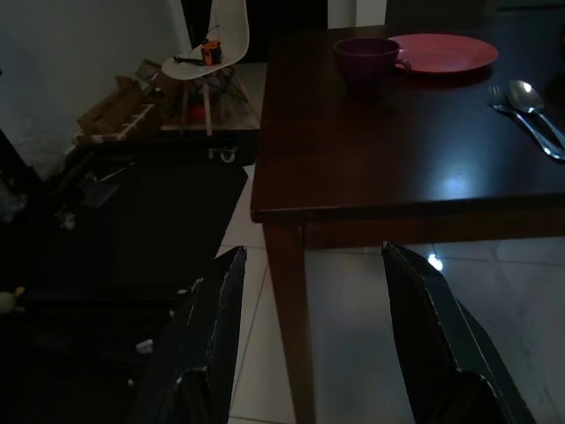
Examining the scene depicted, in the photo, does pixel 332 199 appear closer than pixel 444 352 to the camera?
No

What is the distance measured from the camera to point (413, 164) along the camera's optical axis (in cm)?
38.3

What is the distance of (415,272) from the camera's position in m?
0.09

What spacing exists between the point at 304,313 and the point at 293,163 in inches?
7.23

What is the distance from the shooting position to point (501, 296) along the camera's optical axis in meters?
1.03

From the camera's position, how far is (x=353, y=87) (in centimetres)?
52.8

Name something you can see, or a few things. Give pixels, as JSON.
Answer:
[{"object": "tiled floor", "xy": [353, 353]}]

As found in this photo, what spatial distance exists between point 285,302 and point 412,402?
0.36m

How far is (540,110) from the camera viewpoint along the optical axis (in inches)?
17.43

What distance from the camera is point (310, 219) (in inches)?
13.64

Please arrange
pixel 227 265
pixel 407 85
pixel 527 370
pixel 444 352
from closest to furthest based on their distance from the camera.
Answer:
pixel 444 352
pixel 227 265
pixel 407 85
pixel 527 370

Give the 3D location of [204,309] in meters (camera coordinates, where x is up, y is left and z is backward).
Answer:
(-0.021, 0.018, -0.079)

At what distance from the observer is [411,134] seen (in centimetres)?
43.2

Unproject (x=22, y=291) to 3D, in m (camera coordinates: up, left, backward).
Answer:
(-0.225, 0.749, -1.031)

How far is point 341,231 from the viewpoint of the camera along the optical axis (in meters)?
0.36

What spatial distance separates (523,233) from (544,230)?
0.73 inches

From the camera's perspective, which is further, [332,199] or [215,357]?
[332,199]

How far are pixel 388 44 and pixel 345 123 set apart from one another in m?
0.16
